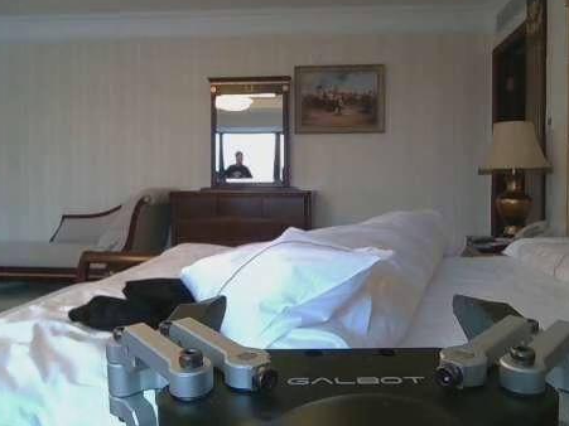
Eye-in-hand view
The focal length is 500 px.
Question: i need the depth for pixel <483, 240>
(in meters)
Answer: The camera is 2.902 m from pixel <483, 240>.

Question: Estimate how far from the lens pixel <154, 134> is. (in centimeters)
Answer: 457.3 cm, roughly.

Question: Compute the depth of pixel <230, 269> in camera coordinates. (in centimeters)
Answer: Roughly 104.1 cm.

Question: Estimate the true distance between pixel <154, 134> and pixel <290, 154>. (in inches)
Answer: My estimate is 49.7 in.

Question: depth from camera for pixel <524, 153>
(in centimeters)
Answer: I'd estimate 284.3 cm.

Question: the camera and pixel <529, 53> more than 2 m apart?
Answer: yes

